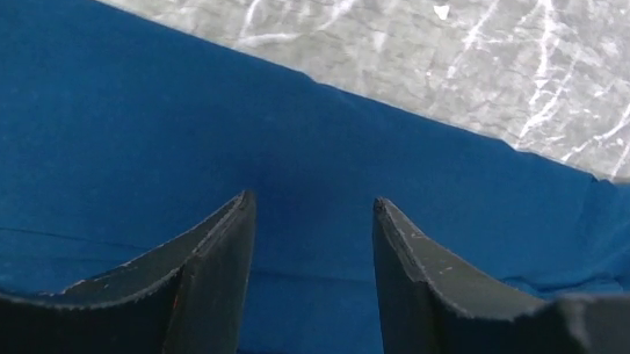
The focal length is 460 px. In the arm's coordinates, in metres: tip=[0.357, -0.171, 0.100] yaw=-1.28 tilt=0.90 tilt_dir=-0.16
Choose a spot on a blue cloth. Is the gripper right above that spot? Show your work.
Blue cloth: pixel (113, 125)
Spot straight below the gripper: (241, 174)
Gap right in the image ≈ -0.055 m
Gap up in the image ≈ 0.024 m
Image right, in the arm's axes = (cos(yaw), sin(yaw)) = (cos(-1.28), sin(-1.28)) = (0.287, -0.958)
Image up, in the arm's axes = (-sin(yaw), cos(yaw)) = (0.958, 0.287)
Move = gap right × image right + gap up × image up = -0.055 × (0.287, -0.958) + 0.024 × (0.958, 0.287) = (0.007, 0.060) m
Goal = tip + move = (0.357, -0.171) + (0.007, 0.060) = (0.364, -0.111) m
Distance to move = √(0.007² + 0.060²) = 0.060 m
Lined up (within 0.02 m)? 0.060 ≥ 0.02, so no
